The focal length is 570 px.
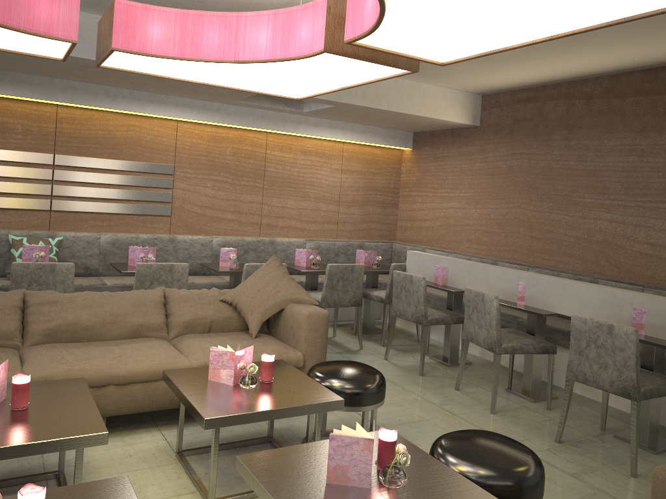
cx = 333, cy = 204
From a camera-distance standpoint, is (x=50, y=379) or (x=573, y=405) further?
(x=573, y=405)

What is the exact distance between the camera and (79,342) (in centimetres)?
326

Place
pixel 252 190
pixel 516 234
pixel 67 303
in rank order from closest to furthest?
pixel 67 303 < pixel 516 234 < pixel 252 190

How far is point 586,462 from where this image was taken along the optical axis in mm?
3098

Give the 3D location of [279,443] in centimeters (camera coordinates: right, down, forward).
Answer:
(-28, 127, 306)

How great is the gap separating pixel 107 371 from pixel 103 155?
293cm

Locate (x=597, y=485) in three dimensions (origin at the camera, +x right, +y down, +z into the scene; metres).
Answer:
(1.31, 1.39, 2.85)

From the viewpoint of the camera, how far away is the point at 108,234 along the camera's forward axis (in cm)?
525

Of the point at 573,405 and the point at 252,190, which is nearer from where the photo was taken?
the point at 573,405

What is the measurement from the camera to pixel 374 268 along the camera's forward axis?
18.6ft

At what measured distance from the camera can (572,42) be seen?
3926mm

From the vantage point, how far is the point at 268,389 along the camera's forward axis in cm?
268

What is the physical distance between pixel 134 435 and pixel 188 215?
2.98m

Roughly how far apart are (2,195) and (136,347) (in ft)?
8.44

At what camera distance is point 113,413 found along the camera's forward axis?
2942mm

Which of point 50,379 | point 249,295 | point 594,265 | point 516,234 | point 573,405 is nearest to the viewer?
point 50,379

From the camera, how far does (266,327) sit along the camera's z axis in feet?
12.7

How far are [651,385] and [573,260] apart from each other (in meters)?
1.96

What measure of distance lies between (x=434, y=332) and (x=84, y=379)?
374cm

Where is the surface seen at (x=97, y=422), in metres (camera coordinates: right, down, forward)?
(-0.89, 0.83, 2.18)

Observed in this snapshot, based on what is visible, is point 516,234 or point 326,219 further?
point 326,219

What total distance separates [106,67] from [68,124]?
2.61m

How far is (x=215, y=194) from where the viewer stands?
590cm
